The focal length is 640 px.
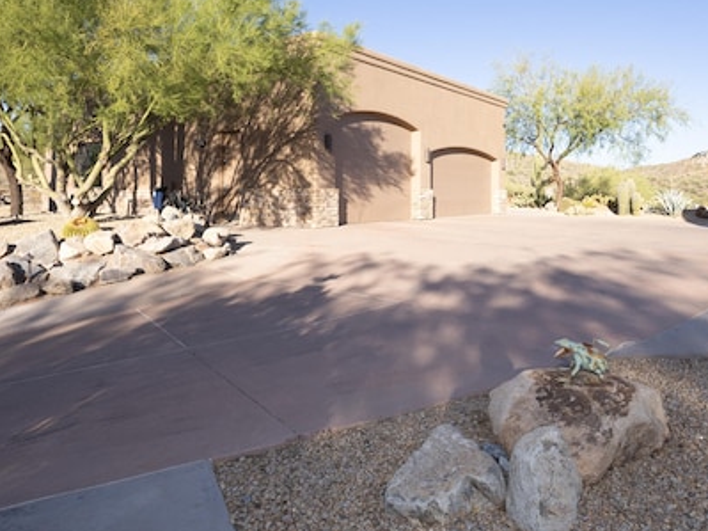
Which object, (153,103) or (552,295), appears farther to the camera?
(153,103)

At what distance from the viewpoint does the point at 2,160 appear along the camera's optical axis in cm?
1976

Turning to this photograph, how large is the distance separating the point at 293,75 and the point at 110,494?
1542cm

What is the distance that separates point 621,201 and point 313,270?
19062 millimetres

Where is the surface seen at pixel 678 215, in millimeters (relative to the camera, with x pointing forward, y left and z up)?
(23753, -12774, 1957)

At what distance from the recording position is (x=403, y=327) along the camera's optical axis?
678 cm

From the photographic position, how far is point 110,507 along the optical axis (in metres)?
3.27

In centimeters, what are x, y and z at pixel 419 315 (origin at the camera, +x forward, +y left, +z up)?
(732, -77, -57)

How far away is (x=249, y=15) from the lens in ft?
50.9

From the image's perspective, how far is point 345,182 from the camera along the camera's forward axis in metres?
20.6

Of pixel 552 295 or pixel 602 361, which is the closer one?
pixel 602 361

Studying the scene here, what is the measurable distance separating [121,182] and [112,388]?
23967 mm

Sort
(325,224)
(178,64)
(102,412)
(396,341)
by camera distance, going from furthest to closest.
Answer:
(325,224) → (178,64) → (396,341) → (102,412)

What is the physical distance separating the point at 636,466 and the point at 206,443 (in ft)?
8.31

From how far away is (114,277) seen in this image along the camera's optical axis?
395 inches

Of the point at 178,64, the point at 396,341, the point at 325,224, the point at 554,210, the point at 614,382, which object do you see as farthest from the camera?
the point at 554,210

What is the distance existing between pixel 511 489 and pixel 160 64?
13.3m

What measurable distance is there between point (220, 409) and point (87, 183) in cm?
1204

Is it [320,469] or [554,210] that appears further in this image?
[554,210]

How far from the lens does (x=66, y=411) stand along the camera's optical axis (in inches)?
186

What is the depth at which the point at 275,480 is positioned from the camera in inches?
139

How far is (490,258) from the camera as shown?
11718 millimetres

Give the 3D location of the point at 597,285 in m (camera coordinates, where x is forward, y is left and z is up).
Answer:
(8.75, -3.47, -0.28)
